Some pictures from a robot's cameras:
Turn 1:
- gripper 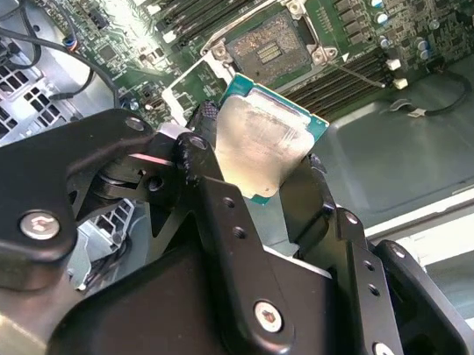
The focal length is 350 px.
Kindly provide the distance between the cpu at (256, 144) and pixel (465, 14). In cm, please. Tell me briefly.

My estimate is 24.4 centimetres.

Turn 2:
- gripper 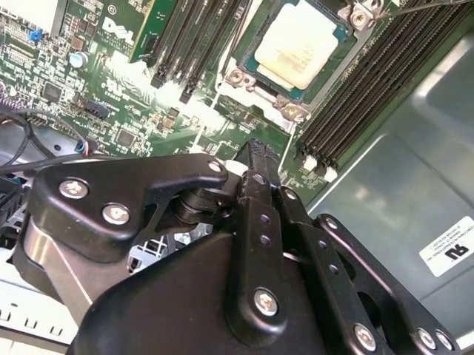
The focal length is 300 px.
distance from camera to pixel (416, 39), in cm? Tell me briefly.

Roughly 18.8 centimetres.

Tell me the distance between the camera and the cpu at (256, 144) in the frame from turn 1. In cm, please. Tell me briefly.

Depth: 14.1 centimetres.

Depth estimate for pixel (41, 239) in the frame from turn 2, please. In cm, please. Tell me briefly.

Somewhere near 6.7 centimetres.

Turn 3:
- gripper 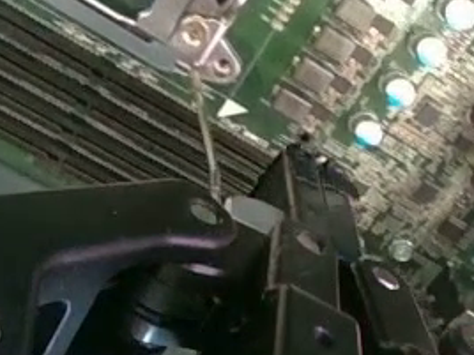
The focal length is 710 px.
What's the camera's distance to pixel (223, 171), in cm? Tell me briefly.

Its depth is about 21.8 centimetres.

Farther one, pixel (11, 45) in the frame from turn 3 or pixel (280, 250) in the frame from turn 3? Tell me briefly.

Probably pixel (11, 45) in the frame from turn 3.

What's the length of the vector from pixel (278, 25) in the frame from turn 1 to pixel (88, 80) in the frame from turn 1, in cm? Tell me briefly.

Straight line: 17.8 centimetres.

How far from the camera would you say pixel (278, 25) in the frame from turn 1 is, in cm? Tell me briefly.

Somewhere near 28.3 centimetres.

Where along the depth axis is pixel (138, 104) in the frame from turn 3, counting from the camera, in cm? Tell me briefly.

About 20.9 centimetres.

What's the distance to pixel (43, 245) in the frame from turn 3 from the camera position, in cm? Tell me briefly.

8.6 centimetres, roughly.

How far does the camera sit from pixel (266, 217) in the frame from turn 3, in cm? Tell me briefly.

Around 12.9 centimetres.

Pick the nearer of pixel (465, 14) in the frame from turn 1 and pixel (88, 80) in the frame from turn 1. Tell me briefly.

Closer: pixel (465, 14) in the frame from turn 1

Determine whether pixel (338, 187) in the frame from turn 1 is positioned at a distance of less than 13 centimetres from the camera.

No.

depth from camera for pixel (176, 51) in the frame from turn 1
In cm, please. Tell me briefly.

It's 29.8 centimetres away.

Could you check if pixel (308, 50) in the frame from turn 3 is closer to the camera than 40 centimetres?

Yes.

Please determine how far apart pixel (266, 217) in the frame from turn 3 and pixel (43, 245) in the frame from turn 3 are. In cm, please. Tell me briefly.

Roughly 5.2 centimetres.

